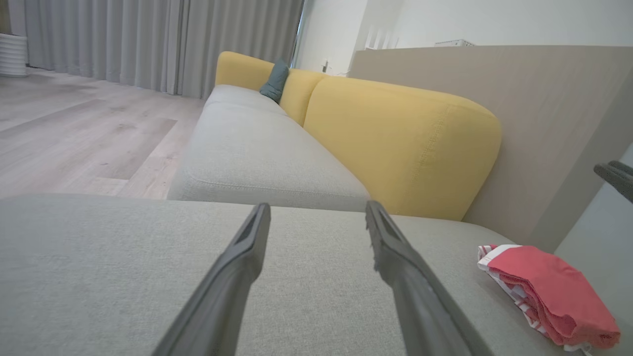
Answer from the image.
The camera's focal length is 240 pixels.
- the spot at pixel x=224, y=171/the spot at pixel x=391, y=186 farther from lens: The spot at pixel x=391, y=186
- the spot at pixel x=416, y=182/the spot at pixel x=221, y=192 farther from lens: The spot at pixel x=416, y=182
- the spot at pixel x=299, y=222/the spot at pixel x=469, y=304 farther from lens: The spot at pixel x=299, y=222
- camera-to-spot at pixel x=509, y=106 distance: 75.0 cm
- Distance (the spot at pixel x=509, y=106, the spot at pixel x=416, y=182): 40.9 cm
